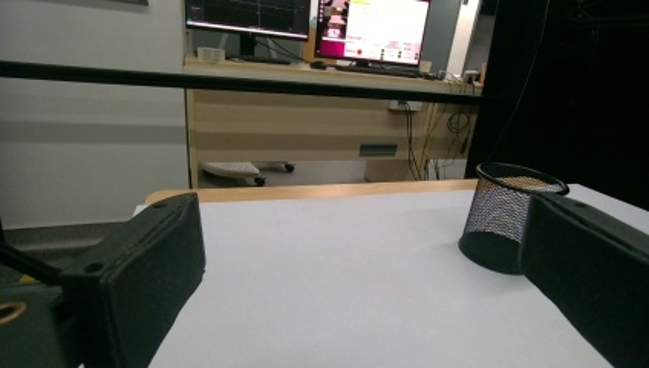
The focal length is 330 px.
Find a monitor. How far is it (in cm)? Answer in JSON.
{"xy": [371, 29], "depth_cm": 175.3}
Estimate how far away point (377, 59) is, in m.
1.82
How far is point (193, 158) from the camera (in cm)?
141.6
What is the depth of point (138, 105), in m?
1.25
